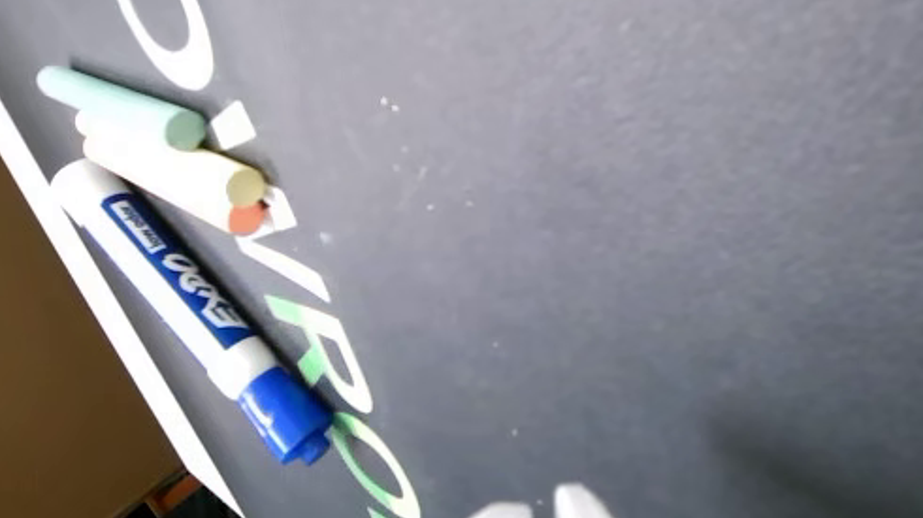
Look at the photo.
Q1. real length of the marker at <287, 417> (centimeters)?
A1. 12.0 centimetres

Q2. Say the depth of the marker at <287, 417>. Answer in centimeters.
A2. 18.5 centimetres

